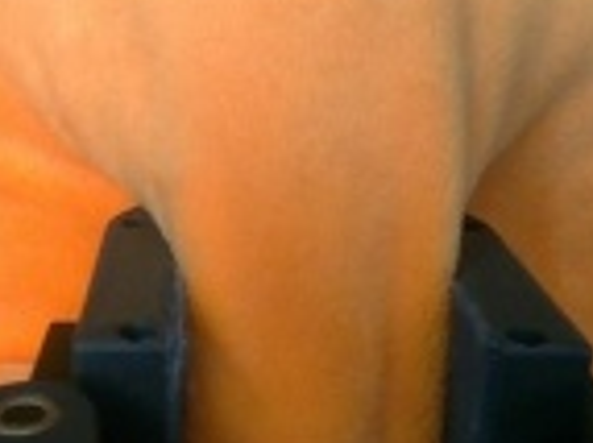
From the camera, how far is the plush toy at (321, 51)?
Approx. 7.9 centimetres.

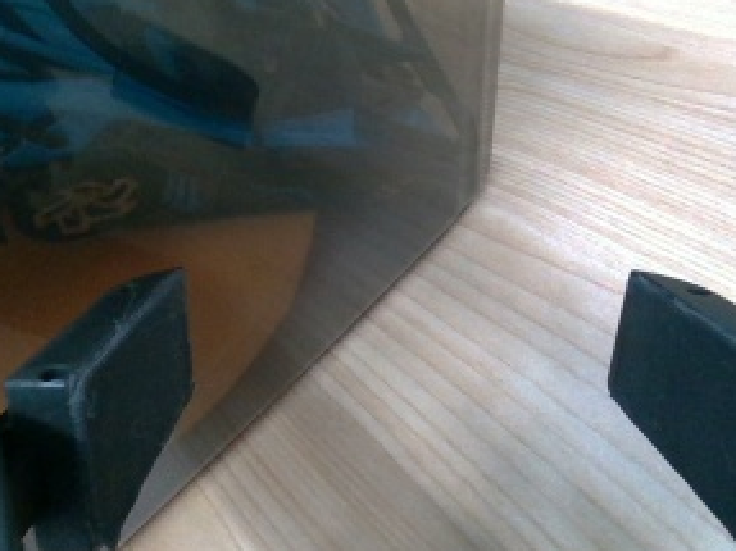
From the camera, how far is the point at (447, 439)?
Approx. 13.9 centimetres.

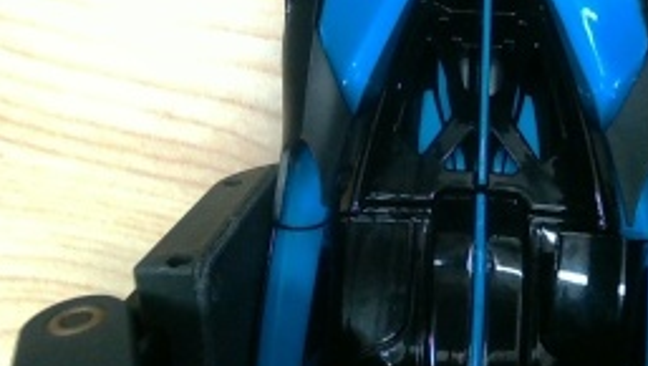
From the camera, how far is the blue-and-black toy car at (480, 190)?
Approx. 7.4 centimetres.

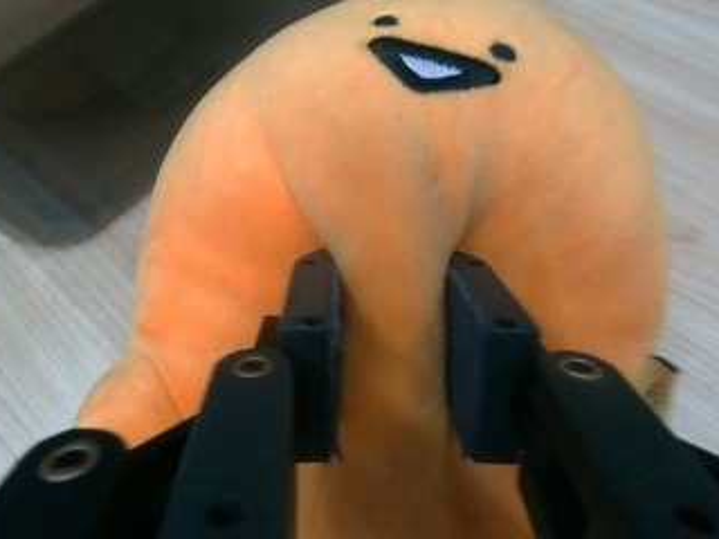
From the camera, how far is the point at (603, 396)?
Approx. 6.5 centimetres.

